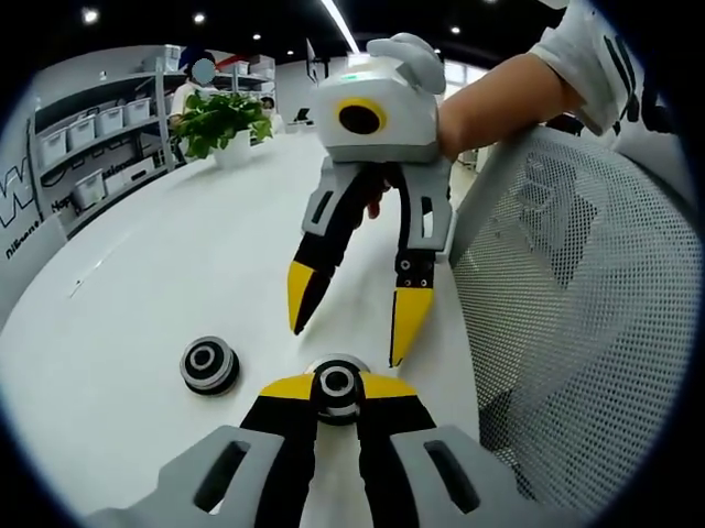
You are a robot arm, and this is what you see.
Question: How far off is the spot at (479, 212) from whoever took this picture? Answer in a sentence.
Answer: In camera coordinates, the spot at (479, 212) has a depth of 9.7 in.

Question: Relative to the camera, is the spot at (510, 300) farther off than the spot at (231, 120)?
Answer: No.

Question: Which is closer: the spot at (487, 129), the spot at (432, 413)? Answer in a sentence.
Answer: Of the spot at (487, 129) and the spot at (432, 413), the shallower in depth is the spot at (432, 413).

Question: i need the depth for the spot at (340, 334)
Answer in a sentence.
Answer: The spot at (340, 334) sits 6.7 in from the camera.

